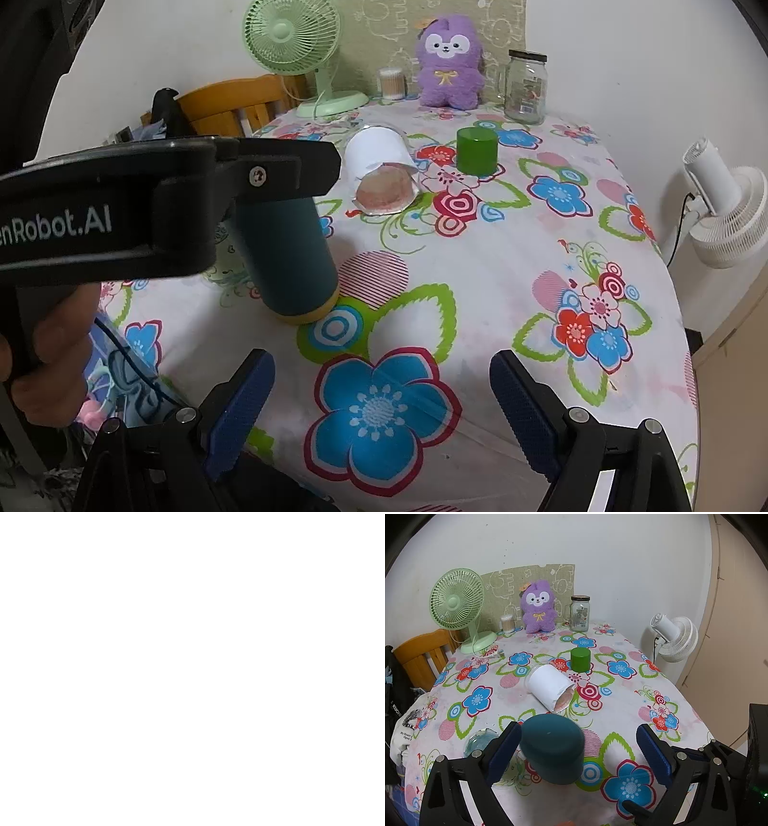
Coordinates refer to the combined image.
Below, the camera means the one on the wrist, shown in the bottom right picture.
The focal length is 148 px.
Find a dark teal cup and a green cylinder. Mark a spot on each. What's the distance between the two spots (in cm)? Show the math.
Dark teal cup: at (553, 752), depth ≈ 11.0 cm
Green cylinder: at (581, 659), depth ≈ 34.4 cm
Gap in the image plane ≈ 11.3 cm
Depth gap = 34.4 − 11.0 = 23.4 cm
Total distance = √(gap in the image plane² + depth gap²) = √(11.3² + 23.4²) = 26.0 cm
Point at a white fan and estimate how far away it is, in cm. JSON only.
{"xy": [675, 639], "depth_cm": 63.5}
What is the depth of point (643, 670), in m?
0.38
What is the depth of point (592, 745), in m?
0.22
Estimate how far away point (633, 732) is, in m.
0.24
